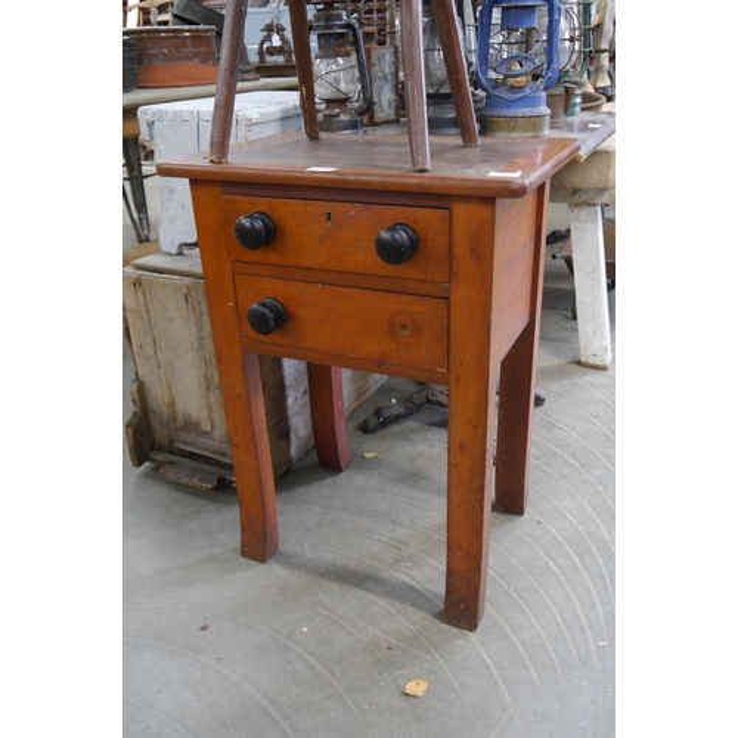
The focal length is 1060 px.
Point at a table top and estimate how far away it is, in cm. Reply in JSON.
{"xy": [385, 163], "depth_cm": 170.1}
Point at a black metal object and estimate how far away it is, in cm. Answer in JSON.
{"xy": [416, 403], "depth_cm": 263.7}
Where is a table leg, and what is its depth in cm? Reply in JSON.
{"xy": [470, 414], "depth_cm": 171.8}
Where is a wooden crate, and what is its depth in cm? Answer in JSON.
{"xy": [194, 378], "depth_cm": 225.7}
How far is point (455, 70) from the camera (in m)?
1.77
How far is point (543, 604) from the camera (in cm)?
192.8
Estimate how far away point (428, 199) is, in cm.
160.4
